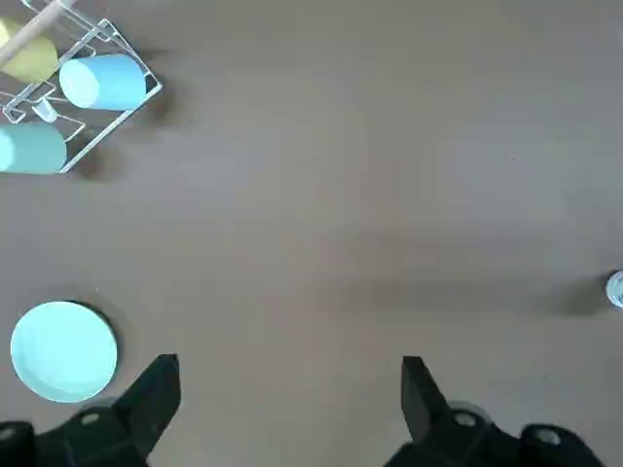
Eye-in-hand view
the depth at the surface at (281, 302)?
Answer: Looks like 668 mm.
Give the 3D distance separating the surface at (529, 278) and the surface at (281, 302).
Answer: Around 437 mm.
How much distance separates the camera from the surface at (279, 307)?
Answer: The depth is 669 mm.
